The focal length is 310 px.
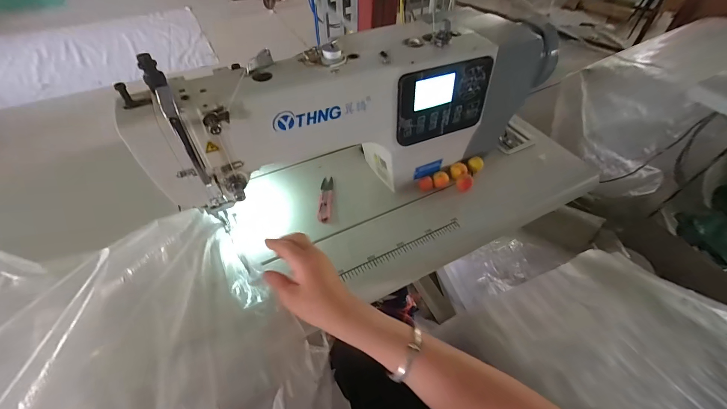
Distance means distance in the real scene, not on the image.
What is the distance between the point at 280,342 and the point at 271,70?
32.5 centimetres

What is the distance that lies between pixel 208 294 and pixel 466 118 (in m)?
0.44

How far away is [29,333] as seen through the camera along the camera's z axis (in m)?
0.32

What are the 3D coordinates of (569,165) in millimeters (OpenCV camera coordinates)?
(423, -81, 645)

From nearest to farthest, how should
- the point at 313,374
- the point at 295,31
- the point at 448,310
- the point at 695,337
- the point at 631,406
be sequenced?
the point at 313,374, the point at 631,406, the point at 695,337, the point at 448,310, the point at 295,31

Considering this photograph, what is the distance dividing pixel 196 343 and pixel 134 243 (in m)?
0.16

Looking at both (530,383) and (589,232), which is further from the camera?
(589,232)

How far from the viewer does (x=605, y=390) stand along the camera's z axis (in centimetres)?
59.6

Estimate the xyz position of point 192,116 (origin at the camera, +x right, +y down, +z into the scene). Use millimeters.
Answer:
(-173, -89, 317)

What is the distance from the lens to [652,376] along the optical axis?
0.61 meters

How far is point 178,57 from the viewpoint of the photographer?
220.4 cm

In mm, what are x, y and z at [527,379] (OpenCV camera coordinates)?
(326, 349, 625)

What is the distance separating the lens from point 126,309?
1.247ft

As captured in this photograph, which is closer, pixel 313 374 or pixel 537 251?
pixel 313 374

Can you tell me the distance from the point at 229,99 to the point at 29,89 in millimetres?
2529

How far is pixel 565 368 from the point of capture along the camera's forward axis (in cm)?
62.1

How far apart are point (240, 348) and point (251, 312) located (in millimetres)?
42

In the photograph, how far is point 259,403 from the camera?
34.2 centimetres

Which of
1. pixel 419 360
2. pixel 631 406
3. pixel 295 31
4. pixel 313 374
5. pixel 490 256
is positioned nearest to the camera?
pixel 419 360

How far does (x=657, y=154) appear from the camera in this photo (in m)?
1.04

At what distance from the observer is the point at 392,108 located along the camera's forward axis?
0.41 metres

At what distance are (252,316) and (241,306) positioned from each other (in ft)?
0.07

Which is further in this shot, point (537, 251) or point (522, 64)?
point (537, 251)
